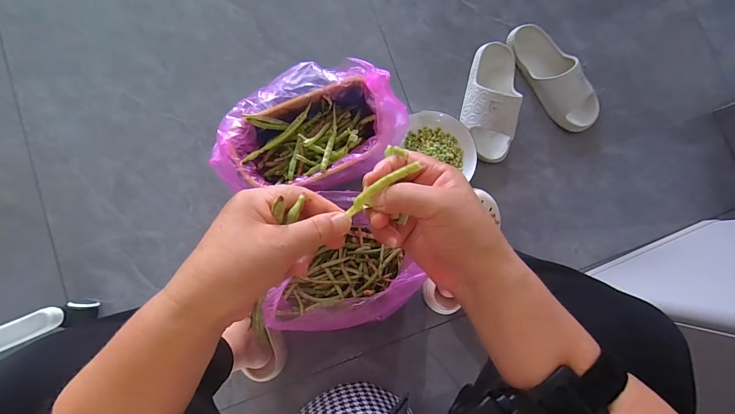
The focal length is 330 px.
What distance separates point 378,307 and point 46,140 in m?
0.734

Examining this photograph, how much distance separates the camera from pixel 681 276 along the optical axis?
587mm

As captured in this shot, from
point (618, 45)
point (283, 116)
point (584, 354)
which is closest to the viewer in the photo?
point (584, 354)

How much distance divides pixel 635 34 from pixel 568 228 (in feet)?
1.702

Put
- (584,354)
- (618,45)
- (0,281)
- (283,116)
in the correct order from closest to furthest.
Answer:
(584,354) → (283,116) → (0,281) → (618,45)

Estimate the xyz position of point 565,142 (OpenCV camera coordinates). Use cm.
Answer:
(45.1, -14.6, 75.8)

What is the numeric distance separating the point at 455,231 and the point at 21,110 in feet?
2.972

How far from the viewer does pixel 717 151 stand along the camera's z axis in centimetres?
83.0

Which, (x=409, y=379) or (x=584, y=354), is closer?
(x=584, y=354)

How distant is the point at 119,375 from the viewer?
179 millimetres

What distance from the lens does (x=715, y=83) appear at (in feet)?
2.663

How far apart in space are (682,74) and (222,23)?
1.060 meters

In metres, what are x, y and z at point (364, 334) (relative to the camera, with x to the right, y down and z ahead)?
(-0.007, 0.263, 0.688)

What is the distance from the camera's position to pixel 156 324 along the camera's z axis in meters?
0.184

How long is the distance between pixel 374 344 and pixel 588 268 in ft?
1.643

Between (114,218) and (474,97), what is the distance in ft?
2.558

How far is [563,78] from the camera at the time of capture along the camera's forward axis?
28.21 inches

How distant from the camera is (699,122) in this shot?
2.761 feet

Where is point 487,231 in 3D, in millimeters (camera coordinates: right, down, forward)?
(77, 16, 216)

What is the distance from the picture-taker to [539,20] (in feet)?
2.517

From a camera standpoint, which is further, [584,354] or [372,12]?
[372,12]

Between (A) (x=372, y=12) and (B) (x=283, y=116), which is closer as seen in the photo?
(B) (x=283, y=116)

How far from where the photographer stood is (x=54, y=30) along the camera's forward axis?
0.683 m
